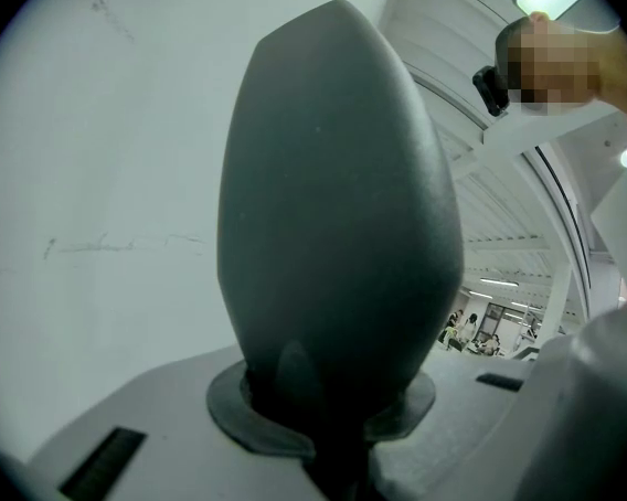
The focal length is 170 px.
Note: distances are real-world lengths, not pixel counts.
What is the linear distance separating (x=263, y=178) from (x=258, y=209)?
1.3cm

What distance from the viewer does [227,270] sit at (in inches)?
2.68

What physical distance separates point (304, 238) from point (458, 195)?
2802 mm

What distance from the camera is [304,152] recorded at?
0.208 feet

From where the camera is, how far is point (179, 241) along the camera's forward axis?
0.19 metres

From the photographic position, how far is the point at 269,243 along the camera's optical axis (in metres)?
0.07

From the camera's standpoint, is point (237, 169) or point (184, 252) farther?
point (184, 252)

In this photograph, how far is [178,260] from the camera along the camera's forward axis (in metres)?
0.20

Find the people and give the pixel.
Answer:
(465, 331)

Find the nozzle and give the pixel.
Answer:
[337,192]

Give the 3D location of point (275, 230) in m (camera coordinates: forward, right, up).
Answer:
(0.065, -0.015, 0.008)

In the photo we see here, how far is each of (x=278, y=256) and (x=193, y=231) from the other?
21.8cm

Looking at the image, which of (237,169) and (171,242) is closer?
(237,169)

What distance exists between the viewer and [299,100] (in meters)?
0.07

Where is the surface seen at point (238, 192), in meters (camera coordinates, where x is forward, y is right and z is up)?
(0.067, -0.032, 0.025)

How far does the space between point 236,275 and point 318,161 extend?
0.192 ft

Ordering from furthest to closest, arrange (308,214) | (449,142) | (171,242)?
(449,142) > (171,242) > (308,214)

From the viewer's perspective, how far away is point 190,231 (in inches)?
8.06

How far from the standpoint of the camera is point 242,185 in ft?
0.22
